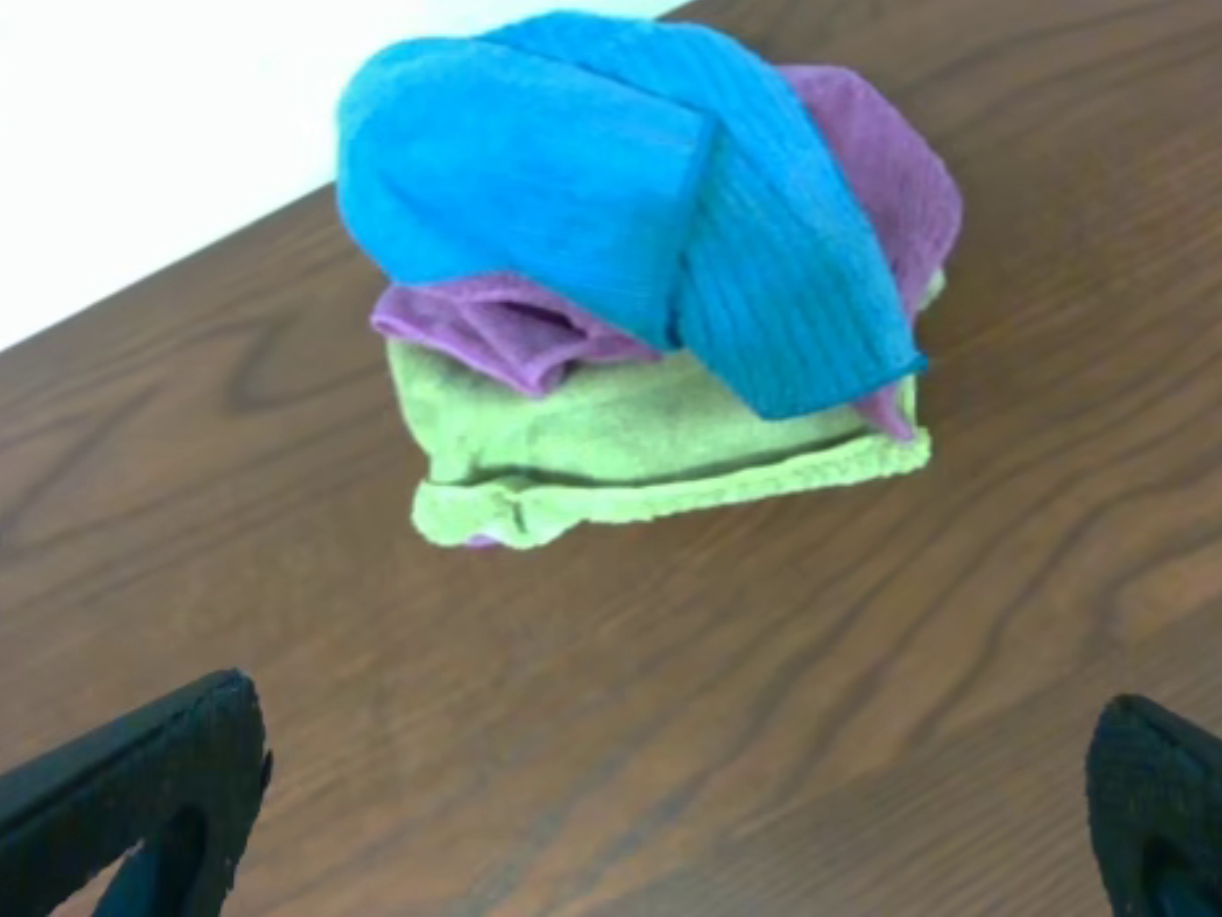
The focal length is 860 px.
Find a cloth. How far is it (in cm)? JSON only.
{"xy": [584, 151], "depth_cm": 25.3}
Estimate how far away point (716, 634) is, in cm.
31.2
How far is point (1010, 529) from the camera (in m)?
0.30
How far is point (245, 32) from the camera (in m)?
0.38
